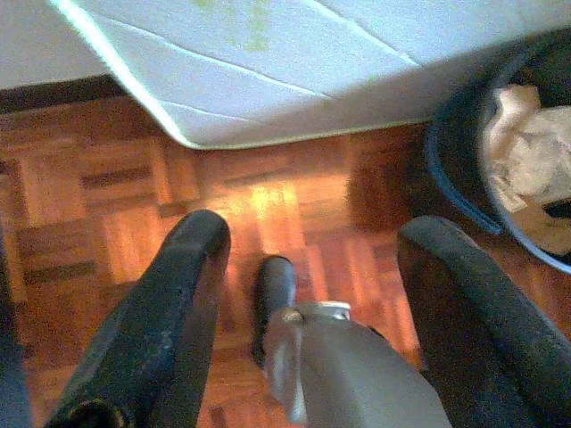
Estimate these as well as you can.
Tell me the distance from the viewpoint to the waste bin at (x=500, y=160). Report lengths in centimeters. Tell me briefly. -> Depth: 51.9 cm.
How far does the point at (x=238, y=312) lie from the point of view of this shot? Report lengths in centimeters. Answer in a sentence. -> I'd estimate 64.7 cm.
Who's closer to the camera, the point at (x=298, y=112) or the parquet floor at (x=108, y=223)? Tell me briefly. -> The point at (x=298, y=112).
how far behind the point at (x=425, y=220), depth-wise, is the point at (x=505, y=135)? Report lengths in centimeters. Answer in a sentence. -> That's about 39.9 cm.
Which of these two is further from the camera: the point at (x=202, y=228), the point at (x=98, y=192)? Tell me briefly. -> Looks like the point at (x=98, y=192).
